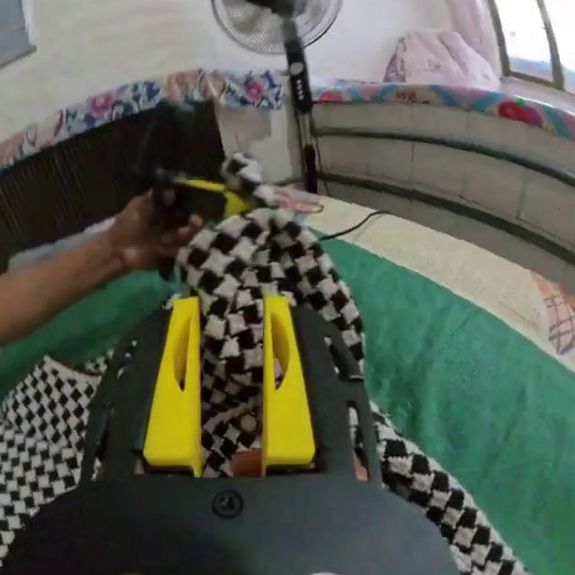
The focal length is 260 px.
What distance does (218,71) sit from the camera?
1.002 m

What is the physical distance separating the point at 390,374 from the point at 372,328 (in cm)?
8.0

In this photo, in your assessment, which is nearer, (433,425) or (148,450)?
(148,450)

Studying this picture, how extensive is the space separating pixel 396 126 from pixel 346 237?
2.605 feet

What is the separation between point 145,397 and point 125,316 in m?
0.514

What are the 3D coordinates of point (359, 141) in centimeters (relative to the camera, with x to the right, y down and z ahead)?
(38.4, -72.9, 121.3)

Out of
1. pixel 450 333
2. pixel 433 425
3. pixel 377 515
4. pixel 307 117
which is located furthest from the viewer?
pixel 307 117

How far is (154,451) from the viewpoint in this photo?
0.174ft

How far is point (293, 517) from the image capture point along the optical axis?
0.040 m

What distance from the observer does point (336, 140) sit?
1316 millimetres

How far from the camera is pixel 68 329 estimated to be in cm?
45.8

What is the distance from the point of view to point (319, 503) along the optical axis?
1.70 inches

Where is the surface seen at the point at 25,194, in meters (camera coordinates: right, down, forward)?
(-1.089, -0.439, 0.709)

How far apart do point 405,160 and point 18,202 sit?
5.678 ft

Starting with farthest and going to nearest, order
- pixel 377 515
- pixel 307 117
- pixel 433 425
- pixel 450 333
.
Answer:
1. pixel 307 117
2. pixel 450 333
3. pixel 433 425
4. pixel 377 515

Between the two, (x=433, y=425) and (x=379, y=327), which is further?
(x=379, y=327)

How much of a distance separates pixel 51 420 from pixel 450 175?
140.9 cm

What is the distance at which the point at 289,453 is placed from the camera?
0.059 metres

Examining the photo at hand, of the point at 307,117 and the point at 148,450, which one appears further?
the point at 307,117

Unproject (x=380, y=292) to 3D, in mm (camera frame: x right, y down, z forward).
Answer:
(159, 6, 439)

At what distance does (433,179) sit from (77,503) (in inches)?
51.67

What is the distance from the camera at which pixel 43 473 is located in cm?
17.8

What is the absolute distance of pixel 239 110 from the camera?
1.218 metres
